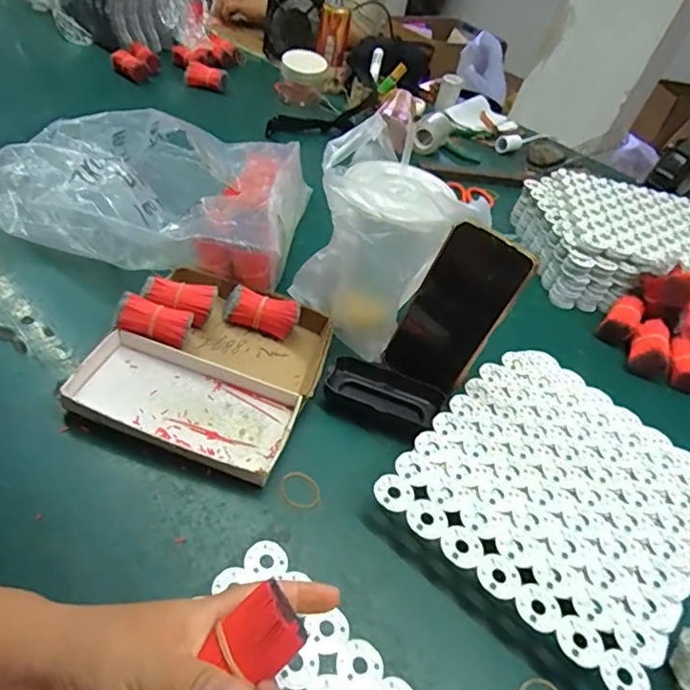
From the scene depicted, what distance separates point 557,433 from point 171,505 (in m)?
0.343

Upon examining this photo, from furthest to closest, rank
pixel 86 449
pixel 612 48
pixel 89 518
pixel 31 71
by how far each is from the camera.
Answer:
1. pixel 612 48
2. pixel 31 71
3. pixel 86 449
4. pixel 89 518

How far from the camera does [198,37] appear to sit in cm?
101.8

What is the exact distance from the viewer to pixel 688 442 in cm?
57.2

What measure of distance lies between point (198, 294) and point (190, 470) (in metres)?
0.176

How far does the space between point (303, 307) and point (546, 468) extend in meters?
0.270

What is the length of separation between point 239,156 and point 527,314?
1.435ft

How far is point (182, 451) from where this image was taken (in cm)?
41.9

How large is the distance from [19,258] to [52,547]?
355mm

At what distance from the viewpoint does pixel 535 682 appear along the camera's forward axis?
377 millimetres

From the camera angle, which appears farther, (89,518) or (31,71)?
(31,71)

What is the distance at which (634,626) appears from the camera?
0.391 metres

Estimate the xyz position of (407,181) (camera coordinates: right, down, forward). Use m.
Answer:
(0.055, -0.150, 0.501)

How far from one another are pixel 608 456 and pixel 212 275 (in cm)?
41.9

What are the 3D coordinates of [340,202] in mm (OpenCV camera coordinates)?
(-6, -121, 460)

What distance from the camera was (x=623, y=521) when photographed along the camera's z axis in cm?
45.1

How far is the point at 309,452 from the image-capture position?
466 mm

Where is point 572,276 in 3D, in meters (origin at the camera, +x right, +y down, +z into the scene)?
(0.274, -0.084, 0.688)

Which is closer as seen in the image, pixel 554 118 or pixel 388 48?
pixel 388 48

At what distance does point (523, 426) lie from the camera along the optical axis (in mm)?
501

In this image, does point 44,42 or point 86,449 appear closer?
point 86,449

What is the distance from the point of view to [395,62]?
1004 mm

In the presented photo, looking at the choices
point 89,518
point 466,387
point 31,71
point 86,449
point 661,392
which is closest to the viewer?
point 89,518
